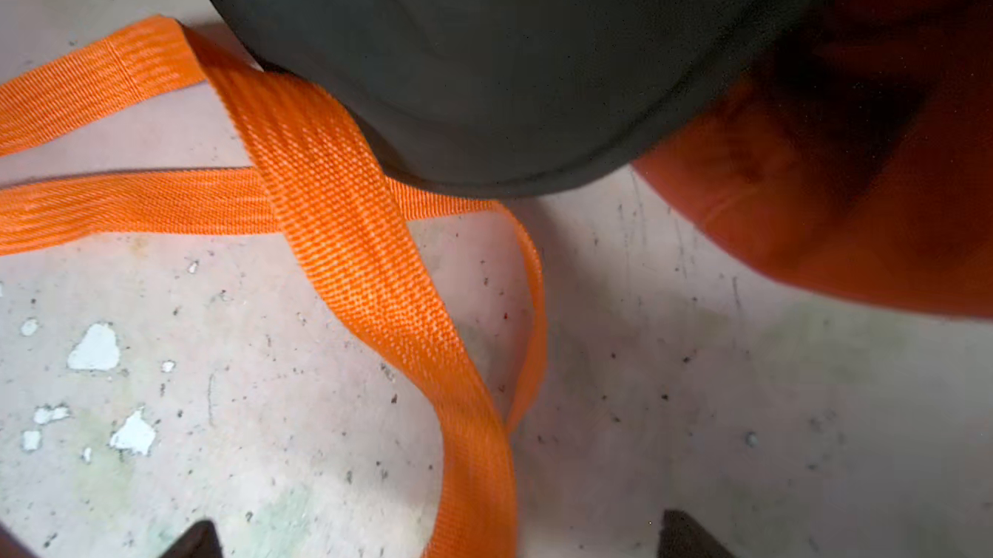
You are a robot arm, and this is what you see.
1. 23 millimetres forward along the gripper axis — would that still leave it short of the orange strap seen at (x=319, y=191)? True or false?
true
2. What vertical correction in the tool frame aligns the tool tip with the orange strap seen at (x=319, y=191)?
Just 49 millimetres up.
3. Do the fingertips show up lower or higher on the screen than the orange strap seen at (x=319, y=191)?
The fingertips are lower in the photo.
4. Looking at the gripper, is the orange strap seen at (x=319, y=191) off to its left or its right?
Pretty sure it's left.
